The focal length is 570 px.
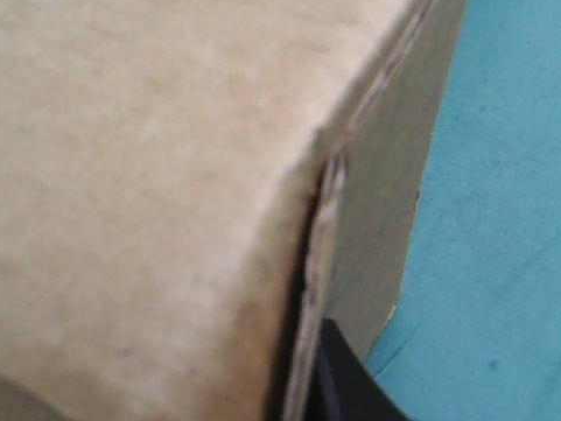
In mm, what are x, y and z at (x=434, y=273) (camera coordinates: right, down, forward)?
(65, 27, 246)

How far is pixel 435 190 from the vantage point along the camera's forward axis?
26.1cm

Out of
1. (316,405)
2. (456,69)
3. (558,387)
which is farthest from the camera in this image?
(456,69)

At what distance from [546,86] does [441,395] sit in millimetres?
153

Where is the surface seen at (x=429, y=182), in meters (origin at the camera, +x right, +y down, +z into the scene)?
(0.068, -0.013, 0.263)

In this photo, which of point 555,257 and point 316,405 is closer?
point 316,405

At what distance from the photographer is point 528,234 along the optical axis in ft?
0.811

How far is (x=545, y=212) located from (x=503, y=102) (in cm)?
5.8

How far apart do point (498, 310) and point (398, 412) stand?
168 millimetres

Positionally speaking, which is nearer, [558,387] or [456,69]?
[558,387]

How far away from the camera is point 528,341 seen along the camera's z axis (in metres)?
0.229

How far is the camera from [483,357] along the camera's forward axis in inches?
9.03

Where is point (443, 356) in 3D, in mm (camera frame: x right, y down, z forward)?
(65, 58, 231)

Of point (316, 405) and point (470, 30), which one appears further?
point (470, 30)

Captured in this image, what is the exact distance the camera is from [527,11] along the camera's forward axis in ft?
0.964

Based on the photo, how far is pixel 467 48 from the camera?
29.0cm

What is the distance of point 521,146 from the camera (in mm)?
264

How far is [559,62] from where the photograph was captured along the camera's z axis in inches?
11.00

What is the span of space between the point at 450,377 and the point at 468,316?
0.084 feet

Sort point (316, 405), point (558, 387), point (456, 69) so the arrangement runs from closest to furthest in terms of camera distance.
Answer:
point (316, 405)
point (558, 387)
point (456, 69)

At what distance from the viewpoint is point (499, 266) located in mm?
243

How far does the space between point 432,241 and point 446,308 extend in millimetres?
29

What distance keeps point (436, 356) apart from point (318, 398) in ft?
0.510
